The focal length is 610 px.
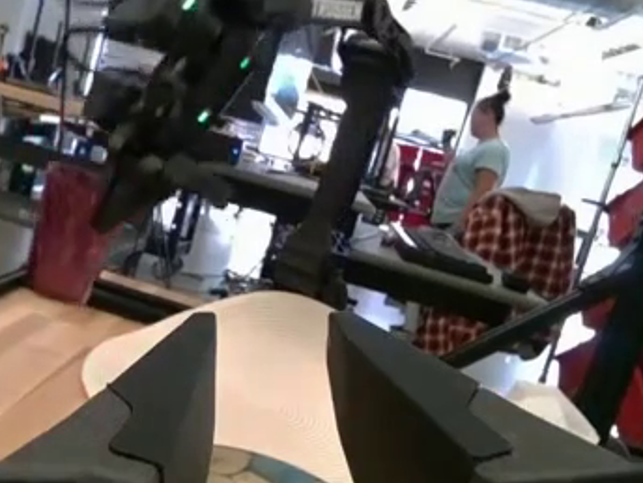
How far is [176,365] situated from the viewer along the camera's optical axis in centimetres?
7.9

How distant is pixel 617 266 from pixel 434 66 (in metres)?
4.575

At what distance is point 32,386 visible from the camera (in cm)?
50.1

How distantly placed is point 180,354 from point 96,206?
481 mm

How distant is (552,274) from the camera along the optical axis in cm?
247.7

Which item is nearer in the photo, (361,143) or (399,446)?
(399,446)

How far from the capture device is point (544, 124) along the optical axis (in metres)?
4.877

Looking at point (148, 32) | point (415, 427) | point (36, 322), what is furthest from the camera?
point (36, 322)

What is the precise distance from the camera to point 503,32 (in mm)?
5069

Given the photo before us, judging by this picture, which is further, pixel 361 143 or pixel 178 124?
pixel 361 143

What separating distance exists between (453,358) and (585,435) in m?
0.160

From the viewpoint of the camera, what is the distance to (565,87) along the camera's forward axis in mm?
5004

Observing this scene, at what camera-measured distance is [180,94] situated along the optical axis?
0.497 meters

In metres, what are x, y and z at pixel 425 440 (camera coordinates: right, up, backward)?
(0.011, -0.023, -0.072)

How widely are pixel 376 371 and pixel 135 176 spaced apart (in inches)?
17.61

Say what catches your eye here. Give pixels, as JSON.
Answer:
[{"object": "person", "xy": [479, 154]}]

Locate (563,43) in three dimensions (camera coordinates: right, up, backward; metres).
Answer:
(1.823, 1.521, -5.000)

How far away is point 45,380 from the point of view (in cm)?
51.6
